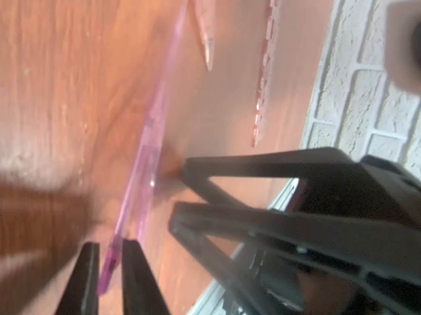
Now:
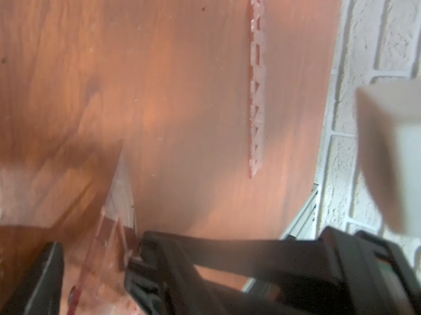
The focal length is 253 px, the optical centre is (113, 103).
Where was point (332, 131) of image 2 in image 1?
[315, 119]
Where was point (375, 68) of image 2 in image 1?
[358, 61]
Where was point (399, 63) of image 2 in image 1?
[380, 58]
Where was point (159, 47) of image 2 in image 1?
[206, 2]
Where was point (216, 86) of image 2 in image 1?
[240, 51]
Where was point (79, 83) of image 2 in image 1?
[149, 20]
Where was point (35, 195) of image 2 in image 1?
[110, 115]
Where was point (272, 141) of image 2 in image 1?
[272, 115]
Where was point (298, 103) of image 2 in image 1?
[293, 85]
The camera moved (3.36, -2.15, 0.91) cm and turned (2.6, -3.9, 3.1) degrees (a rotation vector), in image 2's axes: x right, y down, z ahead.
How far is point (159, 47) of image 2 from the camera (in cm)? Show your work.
In image 1: (206, 2)
Lens distortion: small, but non-square pixels can throw off triangulation
Depth: about 12.5 cm
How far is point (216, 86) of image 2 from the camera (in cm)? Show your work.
In image 1: (240, 51)
Lens distortion: small
With the camera's turn undone = (240, 51) rotated by (-2.6, 3.9, -3.1) degrees = (258, 54)
Disparity in x = 258 - 216 = 42 px
Pixels from centre = 258 - 113 = 145 px
Depth = (focal length * move right - pixels from centre * move ahead) / disparity = (253 * 3.36 - 145 * 0.91) / 42 = (850.08 - 131.95) / 42 = 718.13 / 42 = 17.1 cm
